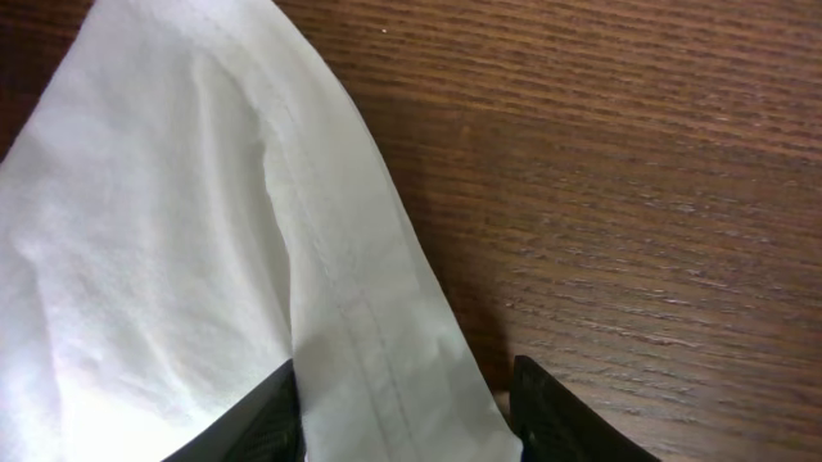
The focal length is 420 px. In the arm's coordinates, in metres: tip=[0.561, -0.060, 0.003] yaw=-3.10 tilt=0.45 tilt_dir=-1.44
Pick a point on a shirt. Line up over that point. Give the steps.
Shirt: at (373, 334)
Going straight down, the gripper lands at: (409, 375)
Offset right in the image: about -0.009 m
Offset up in the image: about 0.010 m
Image right, in the arm's axes = (cos(yaw), sin(yaw)) = (cos(-3.10), sin(-3.10)) = (-0.999, -0.042)
Image up, in the arm's axes = (-sin(yaw), cos(yaw)) = (0.042, -0.999)
Move = offset right * image right + offset up * image up = -0.009 * (-0.999, -0.042) + 0.010 * (0.042, -0.999) = (0.009, -0.010) m
New position = tip + move = (0.561, -0.060) + (0.009, -0.010) = (0.570, -0.070) m
Length of the move = sqrt(0.009^2 + (-0.010)^2) = 0.013 m
Lined up before the move (within 0.02 m)? 0.013 < 0.02, so yes
